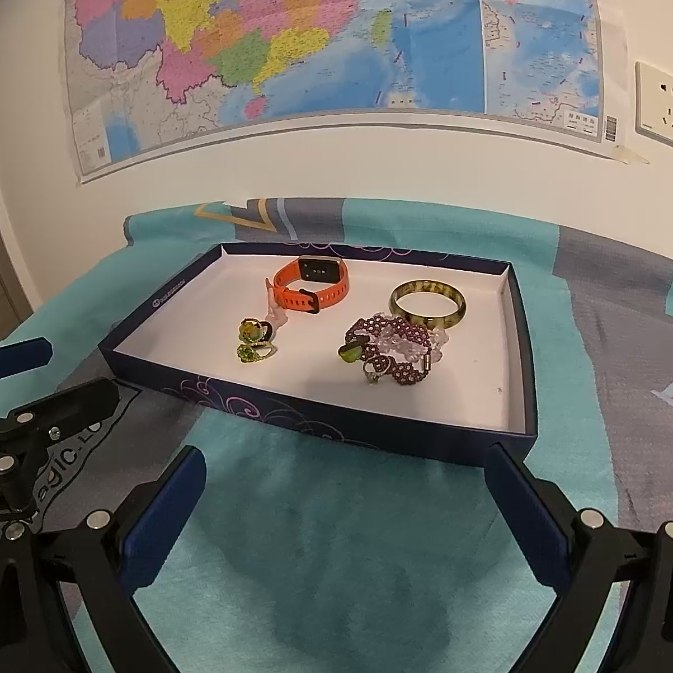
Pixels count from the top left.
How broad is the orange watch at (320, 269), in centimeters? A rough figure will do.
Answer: Something like 7 cm.
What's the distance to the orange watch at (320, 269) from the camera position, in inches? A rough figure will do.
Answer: Estimated at 12 in.
